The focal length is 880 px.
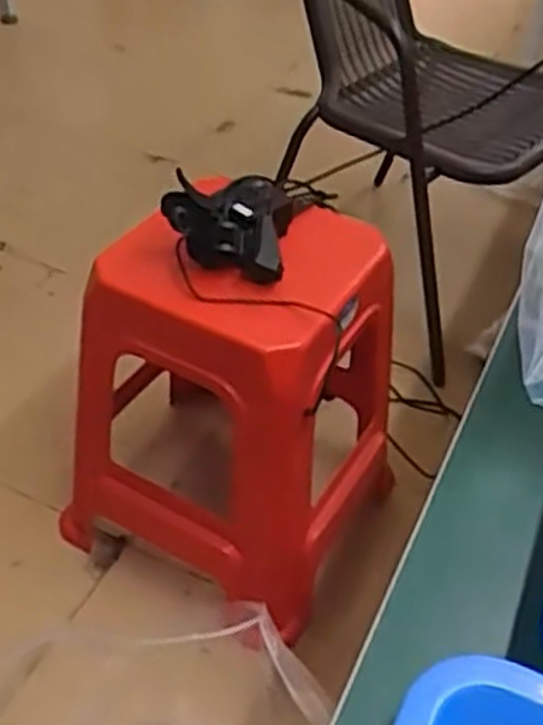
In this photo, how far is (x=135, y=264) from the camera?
1.025 m

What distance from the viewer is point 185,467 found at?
1586mm

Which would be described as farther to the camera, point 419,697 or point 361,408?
point 361,408

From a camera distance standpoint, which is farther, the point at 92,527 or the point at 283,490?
the point at 92,527

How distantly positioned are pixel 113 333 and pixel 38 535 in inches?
16.84

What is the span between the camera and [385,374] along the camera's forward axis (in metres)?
1.251

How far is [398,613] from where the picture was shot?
412 millimetres

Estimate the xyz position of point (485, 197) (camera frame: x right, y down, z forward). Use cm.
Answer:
(56.9, -44.0, 237.8)

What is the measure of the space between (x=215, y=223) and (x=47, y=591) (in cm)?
61.0

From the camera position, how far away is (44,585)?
4.156 feet

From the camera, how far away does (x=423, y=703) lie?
0.343 meters

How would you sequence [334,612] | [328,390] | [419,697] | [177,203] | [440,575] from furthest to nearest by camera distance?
[328,390] → [334,612] → [177,203] → [440,575] → [419,697]

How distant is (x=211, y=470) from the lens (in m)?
1.567

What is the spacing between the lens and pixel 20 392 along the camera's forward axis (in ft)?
6.503

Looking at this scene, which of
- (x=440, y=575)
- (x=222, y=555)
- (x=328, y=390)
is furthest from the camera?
(x=328, y=390)

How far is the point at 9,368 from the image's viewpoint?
6.457 feet

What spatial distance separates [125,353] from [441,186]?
1.633 metres

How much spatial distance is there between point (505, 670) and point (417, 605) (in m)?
0.067

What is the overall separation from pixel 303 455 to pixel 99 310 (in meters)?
0.294

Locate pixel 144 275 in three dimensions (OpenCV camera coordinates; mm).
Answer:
(-147, -101, 1017)

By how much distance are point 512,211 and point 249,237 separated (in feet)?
4.863

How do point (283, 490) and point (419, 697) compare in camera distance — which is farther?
point (283, 490)

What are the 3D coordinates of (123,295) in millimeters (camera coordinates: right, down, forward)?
(-172, -78, 1013)
